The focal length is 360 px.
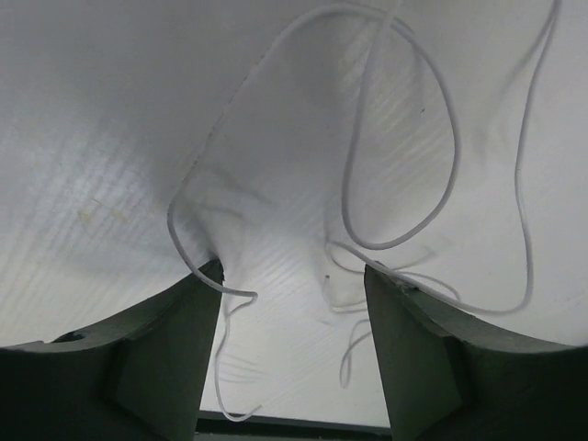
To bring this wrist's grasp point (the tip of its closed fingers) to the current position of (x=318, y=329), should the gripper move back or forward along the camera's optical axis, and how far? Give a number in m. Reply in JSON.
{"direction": "forward", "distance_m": 0.053}

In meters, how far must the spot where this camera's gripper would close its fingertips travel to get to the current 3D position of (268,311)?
0.041

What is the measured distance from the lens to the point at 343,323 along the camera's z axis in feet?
0.668

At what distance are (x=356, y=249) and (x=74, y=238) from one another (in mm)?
108

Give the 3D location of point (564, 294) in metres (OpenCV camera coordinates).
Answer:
(0.176, 0.045, 0.233)

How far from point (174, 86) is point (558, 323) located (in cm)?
31.0

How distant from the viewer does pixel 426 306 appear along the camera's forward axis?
9.3 centimetres

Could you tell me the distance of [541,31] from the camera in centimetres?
10.1

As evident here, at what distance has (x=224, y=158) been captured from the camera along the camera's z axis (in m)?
0.111

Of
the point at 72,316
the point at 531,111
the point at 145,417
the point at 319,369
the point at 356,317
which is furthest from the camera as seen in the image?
the point at 319,369

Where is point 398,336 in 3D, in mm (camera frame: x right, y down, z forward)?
(28, 31, 100)

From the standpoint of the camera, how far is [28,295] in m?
0.139

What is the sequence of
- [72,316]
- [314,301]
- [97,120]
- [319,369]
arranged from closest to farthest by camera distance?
1. [97,120]
2. [72,316]
3. [314,301]
4. [319,369]

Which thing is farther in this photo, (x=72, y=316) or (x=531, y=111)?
(x=72, y=316)

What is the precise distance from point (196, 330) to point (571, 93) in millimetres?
145

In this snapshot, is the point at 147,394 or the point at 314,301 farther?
the point at 314,301

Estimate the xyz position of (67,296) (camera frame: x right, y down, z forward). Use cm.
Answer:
(-9.2, 2.8, 14.3)

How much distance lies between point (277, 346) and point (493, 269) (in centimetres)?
12.7

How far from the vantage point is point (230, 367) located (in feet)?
0.708

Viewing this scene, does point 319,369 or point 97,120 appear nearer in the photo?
point 97,120

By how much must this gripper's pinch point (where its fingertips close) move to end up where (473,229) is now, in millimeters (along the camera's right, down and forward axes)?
(82, -16, 13)

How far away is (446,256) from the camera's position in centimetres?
17.5

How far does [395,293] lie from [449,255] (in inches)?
3.27

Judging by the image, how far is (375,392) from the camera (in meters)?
0.302

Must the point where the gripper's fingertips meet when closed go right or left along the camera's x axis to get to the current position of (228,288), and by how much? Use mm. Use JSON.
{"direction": "left", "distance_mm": 28}

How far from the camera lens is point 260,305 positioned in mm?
174

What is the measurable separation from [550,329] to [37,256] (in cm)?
33.1
